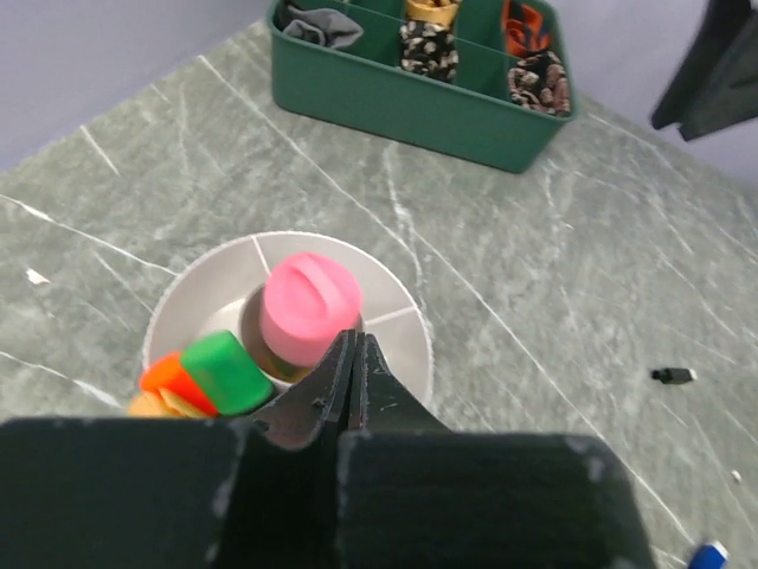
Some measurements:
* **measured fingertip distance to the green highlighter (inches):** 2.9
